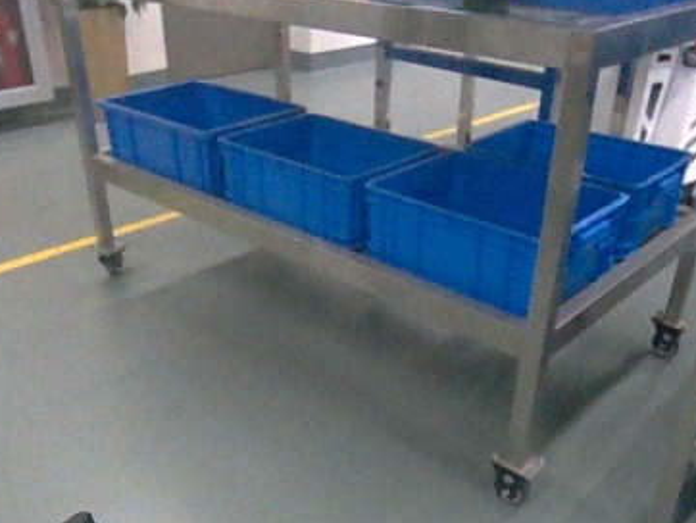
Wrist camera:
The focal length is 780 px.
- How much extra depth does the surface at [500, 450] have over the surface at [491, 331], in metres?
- The gap is 0.23 m.
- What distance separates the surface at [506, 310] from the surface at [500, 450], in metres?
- The distance is about 0.38 m.
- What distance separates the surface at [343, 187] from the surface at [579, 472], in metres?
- ~0.76 m
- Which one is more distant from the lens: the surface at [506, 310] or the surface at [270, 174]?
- The surface at [270, 174] lies farther out.
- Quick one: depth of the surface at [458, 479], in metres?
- Close to 1.55 m.
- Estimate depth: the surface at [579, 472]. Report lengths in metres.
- Maybe 1.57 m.
